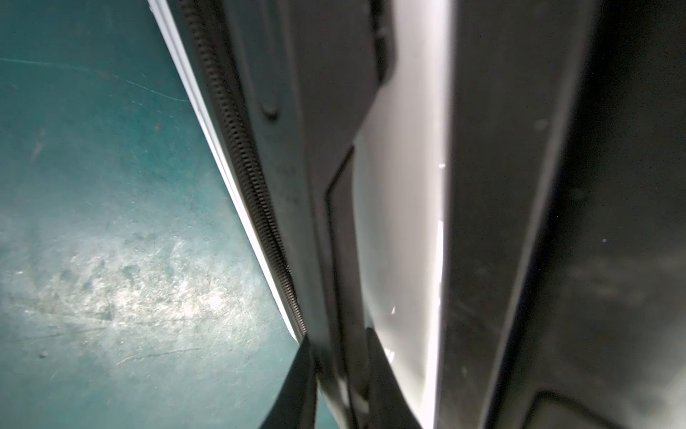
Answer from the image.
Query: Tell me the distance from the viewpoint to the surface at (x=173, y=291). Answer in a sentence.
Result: The camera is 19.0 centimetres from the surface at (x=173, y=291).
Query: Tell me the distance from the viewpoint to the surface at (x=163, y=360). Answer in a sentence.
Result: The camera is 19.8 centimetres from the surface at (x=163, y=360).
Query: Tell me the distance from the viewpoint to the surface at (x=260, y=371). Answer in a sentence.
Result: The camera is 26.4 centimetres from the surface at (x=260, y=371).
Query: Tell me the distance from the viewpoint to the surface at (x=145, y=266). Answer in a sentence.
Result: The camera is 17.4 centimetres from the surface at (x=145, y=266).
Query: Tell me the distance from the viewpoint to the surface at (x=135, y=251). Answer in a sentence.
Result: The camera is 16.9 centimetres from the surface at (x=135, y=251).
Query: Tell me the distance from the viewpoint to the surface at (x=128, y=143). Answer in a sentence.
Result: The camera is 15.3 centimetres from the surface at (x=128, y=143).
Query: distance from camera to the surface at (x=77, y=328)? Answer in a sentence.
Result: That's 16.0 centimetres.
